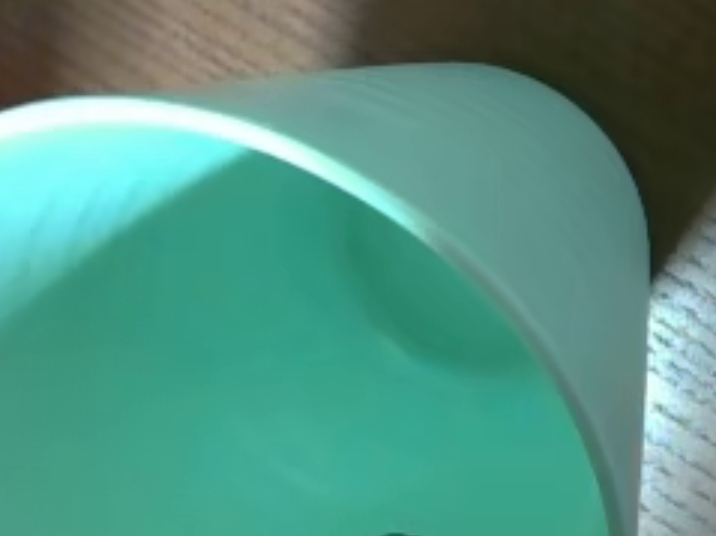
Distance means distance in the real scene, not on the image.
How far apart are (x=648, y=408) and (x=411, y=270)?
0.149 feet

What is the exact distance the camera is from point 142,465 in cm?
12.9

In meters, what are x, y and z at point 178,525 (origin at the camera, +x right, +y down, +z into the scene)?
(-0.021, 0.032, 0.128)

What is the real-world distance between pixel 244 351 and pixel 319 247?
0.022m

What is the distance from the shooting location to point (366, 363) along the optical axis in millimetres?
163

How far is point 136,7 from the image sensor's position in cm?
17.1

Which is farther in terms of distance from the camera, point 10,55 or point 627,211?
point 10,55

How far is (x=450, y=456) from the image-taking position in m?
0.150

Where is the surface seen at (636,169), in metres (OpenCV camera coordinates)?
(0.043, -0.015, 0.145)

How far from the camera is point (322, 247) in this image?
160mm

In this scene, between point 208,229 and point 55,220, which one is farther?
point 208,229

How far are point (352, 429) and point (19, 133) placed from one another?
8.1cm

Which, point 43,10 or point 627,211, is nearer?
point 627,211

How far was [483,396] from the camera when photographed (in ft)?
0.527

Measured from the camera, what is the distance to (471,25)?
0.486ft

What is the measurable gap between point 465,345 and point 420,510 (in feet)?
0.107

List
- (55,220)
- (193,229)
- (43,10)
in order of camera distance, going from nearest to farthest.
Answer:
(55,220) < (193,229) < (43,10)

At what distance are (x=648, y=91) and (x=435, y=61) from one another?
0.033 metres

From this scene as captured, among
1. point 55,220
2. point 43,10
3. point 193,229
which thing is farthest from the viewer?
point 43,10

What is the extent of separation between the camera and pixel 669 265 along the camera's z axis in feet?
0.483

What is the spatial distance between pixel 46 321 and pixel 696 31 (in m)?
0.094

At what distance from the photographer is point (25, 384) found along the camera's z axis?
118mm

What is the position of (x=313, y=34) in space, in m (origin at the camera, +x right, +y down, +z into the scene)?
(-0.007, -0.037, 0.160)
